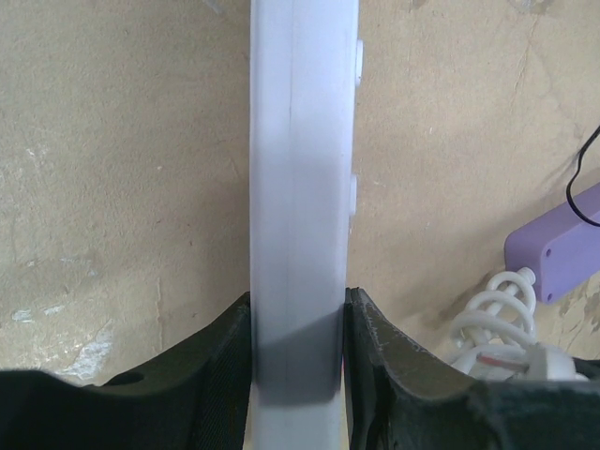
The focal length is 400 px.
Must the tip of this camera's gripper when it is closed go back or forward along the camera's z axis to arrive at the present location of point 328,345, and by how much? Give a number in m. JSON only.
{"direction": "back", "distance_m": 0.024}

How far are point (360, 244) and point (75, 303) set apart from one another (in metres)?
0.141

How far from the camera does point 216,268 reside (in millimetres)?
196

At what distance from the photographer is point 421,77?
22.1cm

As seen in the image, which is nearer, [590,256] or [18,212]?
[18,212]

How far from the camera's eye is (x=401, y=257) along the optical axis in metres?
0.244

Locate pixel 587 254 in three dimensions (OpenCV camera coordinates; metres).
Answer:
(0.213, 0.022, 0.281)

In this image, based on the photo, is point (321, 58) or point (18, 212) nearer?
point (321, 58)

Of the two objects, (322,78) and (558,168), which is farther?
(558,168)

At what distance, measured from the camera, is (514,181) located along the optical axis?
0.272 m

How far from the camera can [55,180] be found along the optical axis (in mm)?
162

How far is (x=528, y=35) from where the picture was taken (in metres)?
0.247

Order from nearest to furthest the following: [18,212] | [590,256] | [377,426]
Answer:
[377,426] < [18,212] < [590,256]

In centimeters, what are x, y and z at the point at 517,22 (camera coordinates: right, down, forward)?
(13.6, -12.7, 24.1)

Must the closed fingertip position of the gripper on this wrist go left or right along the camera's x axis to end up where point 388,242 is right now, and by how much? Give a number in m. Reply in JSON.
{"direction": "right", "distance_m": 0.050}

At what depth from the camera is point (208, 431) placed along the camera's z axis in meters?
0.077

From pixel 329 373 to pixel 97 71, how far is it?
0.140 meters

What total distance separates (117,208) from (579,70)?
0.314m

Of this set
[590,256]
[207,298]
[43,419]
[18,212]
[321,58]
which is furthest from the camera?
[590,256]

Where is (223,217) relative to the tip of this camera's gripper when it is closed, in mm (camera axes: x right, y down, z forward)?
(-38, -29, 44)

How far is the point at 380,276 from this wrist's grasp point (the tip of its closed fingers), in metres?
0.103

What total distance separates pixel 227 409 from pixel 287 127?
2.92 inches

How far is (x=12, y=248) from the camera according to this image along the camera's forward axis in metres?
0.161

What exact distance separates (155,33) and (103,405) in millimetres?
158

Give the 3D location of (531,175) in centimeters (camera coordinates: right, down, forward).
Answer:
(16.7, -3.6, 27.8)

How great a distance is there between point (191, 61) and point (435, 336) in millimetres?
226

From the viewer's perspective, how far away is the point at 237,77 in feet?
0.592
